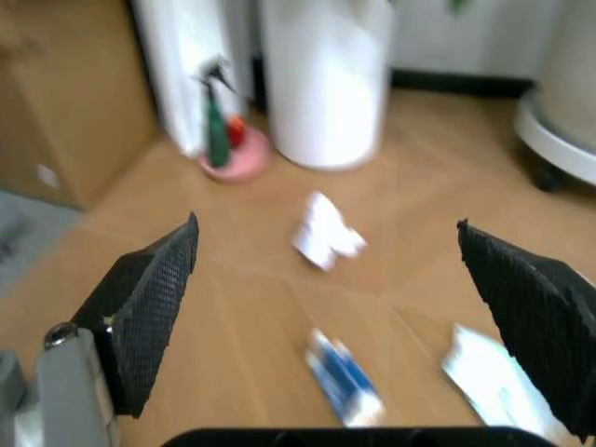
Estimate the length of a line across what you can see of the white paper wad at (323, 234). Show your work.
Physical span ≈ 11.6 cm
Endpoints: (301, 253), (342, 218)
Apparent span = √((342 - 301)² + (253 - 218)²) = 54 px
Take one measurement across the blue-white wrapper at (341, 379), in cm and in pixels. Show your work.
Physical span ≈ 7.0 cm
Endpoints: (323, 390), (360, 368)
Apparent span = √((360 - 323)² + (390 - 368)²) = 43 px
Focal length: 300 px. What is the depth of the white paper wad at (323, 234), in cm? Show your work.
Distance from the camera = focal length · physical span / apparent span = 300 · 11.6 / 54 = 64.4 cm
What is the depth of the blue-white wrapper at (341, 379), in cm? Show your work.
Distance from the camera = focal length · physical span / apparent span = 300 · 7.0 / 43 = 48.8 cm
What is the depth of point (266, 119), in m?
1.110
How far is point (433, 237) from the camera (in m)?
0.730
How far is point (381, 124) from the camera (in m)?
1.055
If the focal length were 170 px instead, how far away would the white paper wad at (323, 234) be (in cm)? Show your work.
Distance from the camera = focal length · physical span / apparent span = 170 · 11.6 / 54 = 36.5 cm
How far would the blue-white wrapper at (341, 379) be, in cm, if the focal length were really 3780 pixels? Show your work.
Distance from the camera = focal length · physical span / apparent span = 3780 · 7.0 / 43 = 615.3 cm
